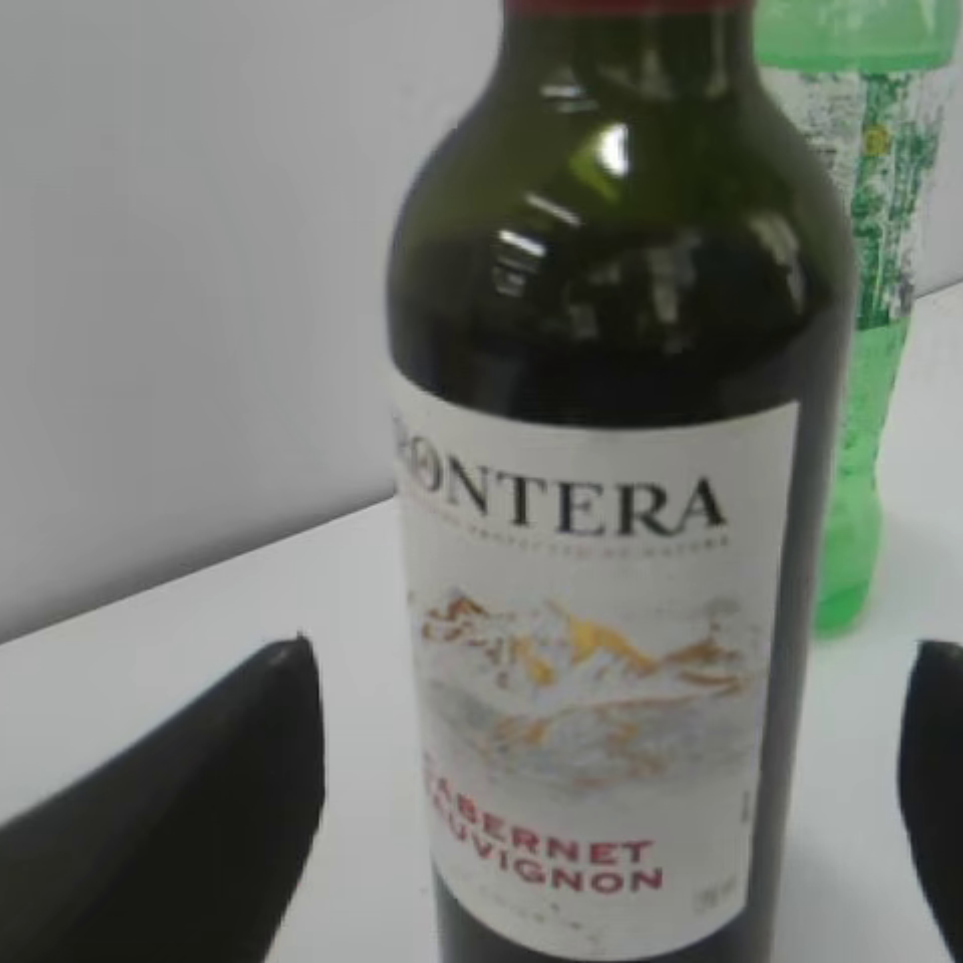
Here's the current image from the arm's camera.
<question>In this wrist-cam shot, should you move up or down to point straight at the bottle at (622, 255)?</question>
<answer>Up.</answer>
